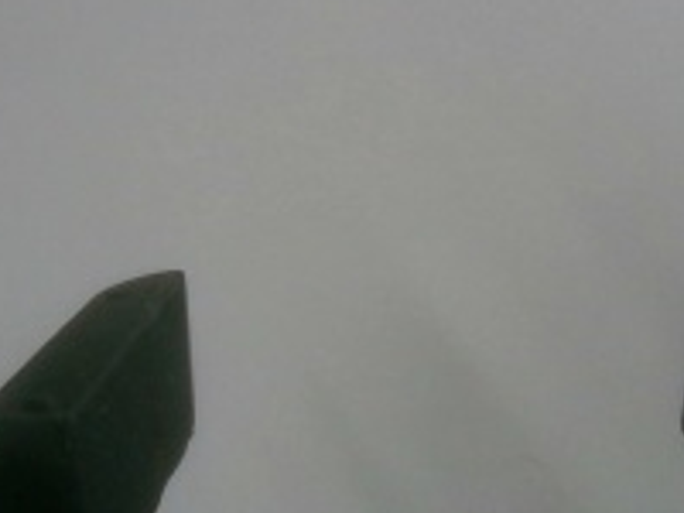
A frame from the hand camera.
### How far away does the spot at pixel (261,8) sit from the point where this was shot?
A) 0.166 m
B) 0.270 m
B)

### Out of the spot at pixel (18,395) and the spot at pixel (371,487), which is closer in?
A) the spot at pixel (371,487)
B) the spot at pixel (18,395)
B)

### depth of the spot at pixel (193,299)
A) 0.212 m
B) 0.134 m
A)

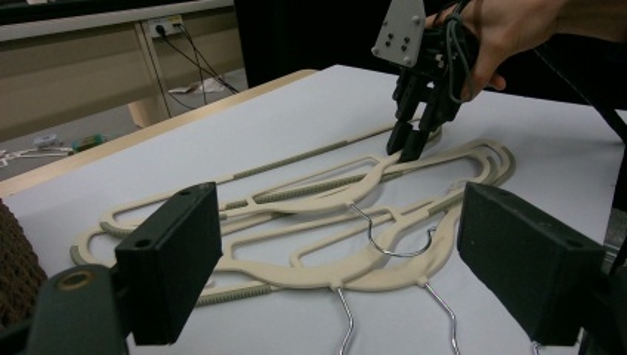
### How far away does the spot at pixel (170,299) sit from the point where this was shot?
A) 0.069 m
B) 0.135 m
A)

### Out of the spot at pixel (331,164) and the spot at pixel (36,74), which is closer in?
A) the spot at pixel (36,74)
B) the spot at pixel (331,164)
B)

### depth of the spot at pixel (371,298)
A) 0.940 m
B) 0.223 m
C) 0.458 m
B)

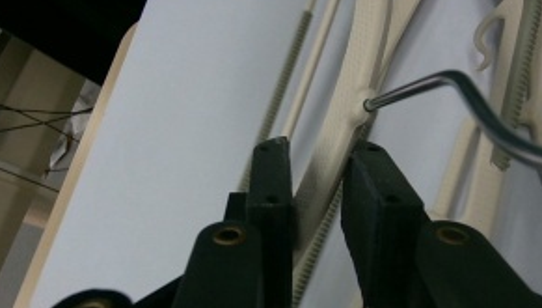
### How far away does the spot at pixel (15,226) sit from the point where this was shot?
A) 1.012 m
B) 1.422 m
B)

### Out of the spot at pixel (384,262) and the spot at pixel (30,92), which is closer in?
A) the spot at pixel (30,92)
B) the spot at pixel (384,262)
B)

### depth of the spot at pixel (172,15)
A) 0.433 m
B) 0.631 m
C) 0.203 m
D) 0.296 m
A)

